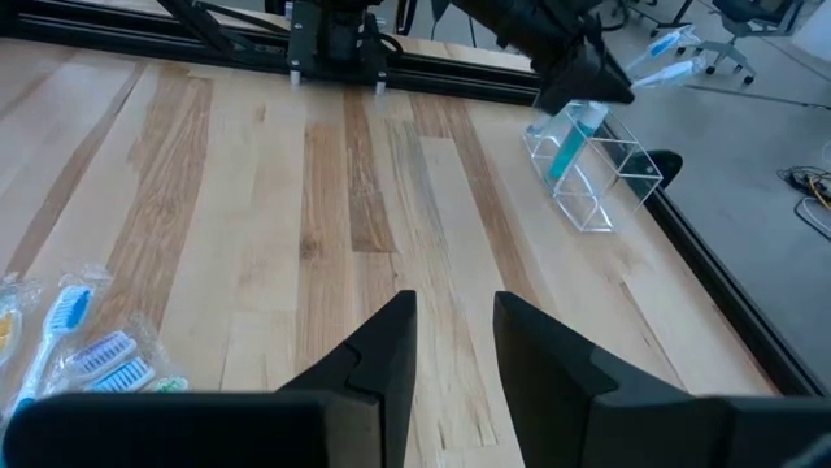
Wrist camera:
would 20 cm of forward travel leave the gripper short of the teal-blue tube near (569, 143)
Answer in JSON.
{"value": true}
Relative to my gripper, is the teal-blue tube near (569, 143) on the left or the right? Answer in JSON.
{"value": "right"}
